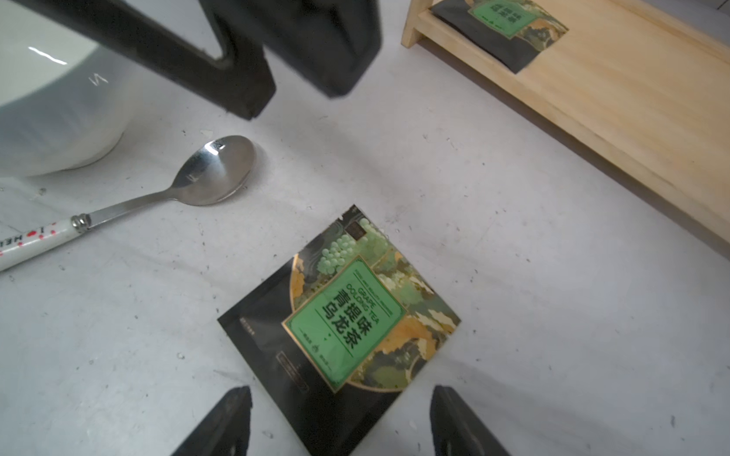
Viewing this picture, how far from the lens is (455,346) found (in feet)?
0.490

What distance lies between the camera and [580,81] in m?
0.227

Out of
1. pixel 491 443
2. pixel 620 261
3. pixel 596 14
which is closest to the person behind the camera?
pixel 491 443

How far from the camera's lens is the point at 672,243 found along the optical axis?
20.3 centimetres

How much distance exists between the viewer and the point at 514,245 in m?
0.182

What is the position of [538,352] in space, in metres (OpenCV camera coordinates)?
(0.087, 0.060, 0.155)

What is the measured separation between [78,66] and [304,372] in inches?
5.90

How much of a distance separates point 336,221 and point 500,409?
0.118 metres

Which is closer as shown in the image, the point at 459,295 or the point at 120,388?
the point at 120,388

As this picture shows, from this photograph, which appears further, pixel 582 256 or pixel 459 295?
pixel 582 256

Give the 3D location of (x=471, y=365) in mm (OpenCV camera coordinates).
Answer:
(52, 63, 147)

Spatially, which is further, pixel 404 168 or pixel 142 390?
pixel 404 168

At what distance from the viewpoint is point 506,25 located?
230 mm

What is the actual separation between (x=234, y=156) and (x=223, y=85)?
104 millimetres

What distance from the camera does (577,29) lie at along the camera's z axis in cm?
25.7

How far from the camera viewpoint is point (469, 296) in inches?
6.38

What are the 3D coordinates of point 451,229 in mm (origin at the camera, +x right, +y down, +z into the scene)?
(50, 1, 179)

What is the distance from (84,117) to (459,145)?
20.9 cm

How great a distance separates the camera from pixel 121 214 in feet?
0.470

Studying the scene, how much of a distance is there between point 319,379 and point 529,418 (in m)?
0.099

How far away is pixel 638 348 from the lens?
6.53 inches

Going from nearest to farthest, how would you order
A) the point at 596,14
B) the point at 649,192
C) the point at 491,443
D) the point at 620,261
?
1. the point at 491,443
2. the point at 620,261
3. the point at 649,192
4. the point at 596,14

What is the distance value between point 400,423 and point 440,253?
3.28 inches
